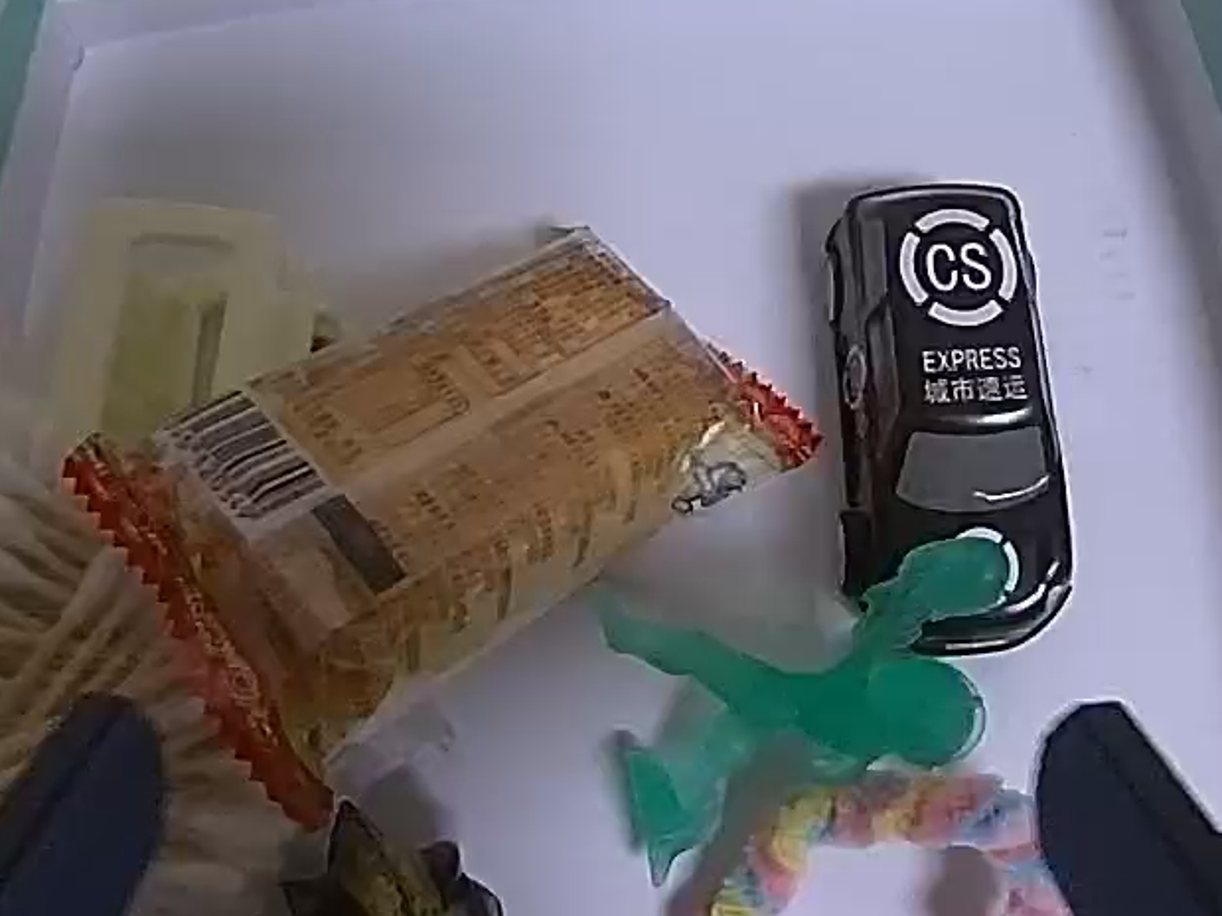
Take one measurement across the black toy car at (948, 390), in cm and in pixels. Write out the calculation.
Physical size: about 6.8 cm
Endpoints: (939, 187), (961, 652)
Apparent size = sqrt((961 - 939)^2 + (652 - 187)^2) = 466 px
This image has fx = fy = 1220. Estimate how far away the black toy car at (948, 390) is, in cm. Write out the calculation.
Distance from the camera = focal length * physical size / apparent size = 1220 * 6.8 / 466 = 17.8 cm
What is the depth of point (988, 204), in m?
0.175
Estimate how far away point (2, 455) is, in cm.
15.4
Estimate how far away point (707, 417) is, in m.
0.176
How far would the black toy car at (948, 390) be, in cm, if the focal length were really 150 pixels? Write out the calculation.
Distance from the camera = focal length * physical size / apparent size = 150 * 6.8 / 466 = 2.2 cm
